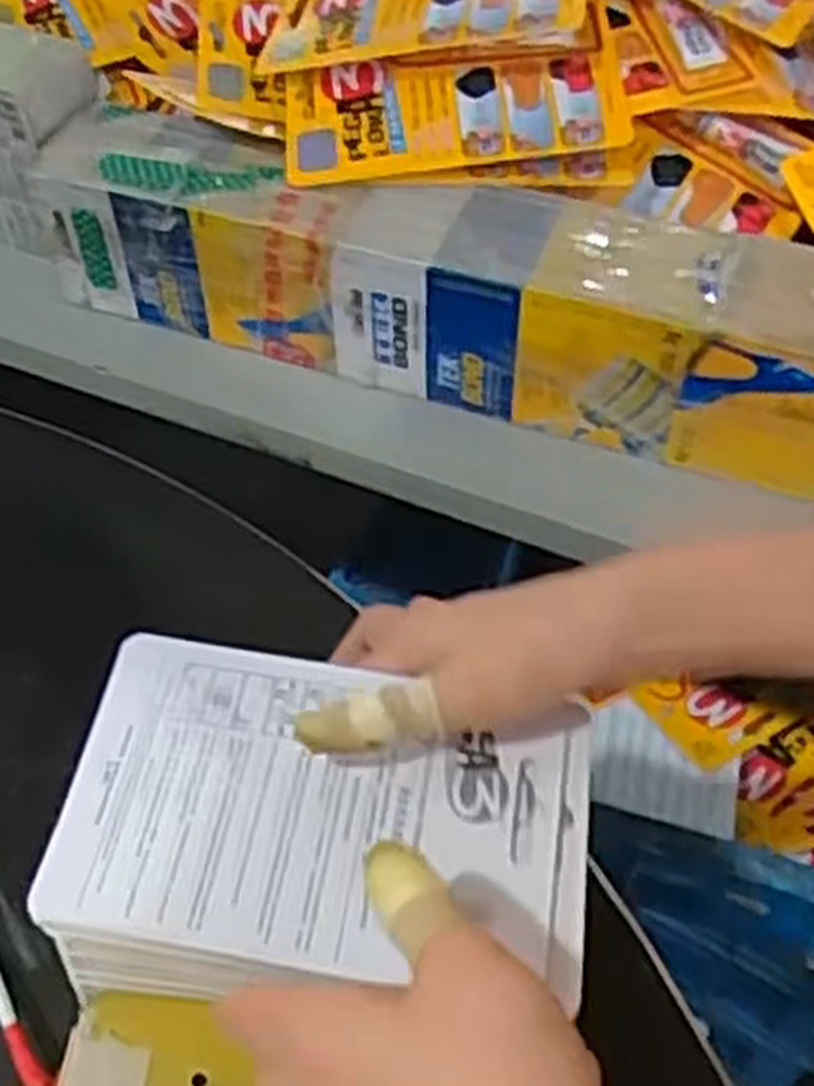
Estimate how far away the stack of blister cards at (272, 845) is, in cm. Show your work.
Edge pixels: (44, 849), (587, 863)
Actual size ~ 18.6 cm
Apparent size = sqrt((587 - 44)**2 + (863 - 849)**2) = 543 px
Focal length ~ 1180 px
Distance from the camera = focal length * actual size / apparent size = 1180 * 18.6 / 543 = 40.4 cm
